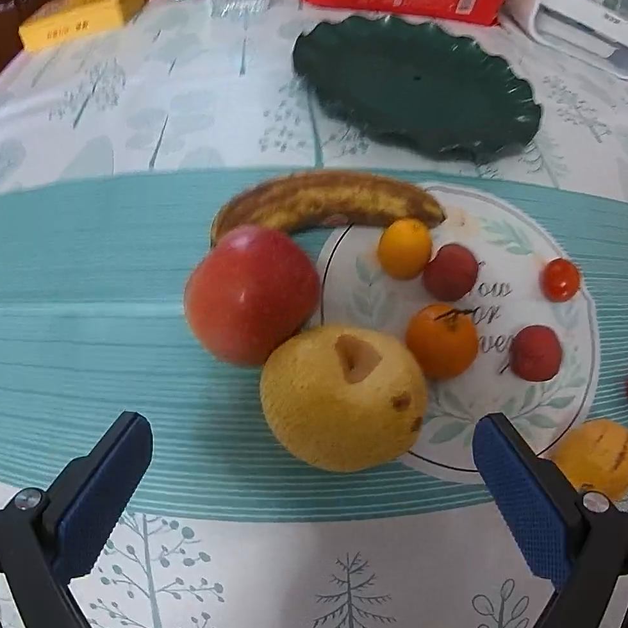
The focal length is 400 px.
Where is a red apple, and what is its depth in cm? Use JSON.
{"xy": [254, 289], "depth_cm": 16.1}
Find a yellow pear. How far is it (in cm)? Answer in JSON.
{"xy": [343, 393], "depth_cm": 14.6}
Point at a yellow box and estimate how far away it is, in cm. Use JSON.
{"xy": [109, 6], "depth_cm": 36.5}
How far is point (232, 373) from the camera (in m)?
0.21
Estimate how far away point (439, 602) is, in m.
0.15
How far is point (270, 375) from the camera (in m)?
0.16
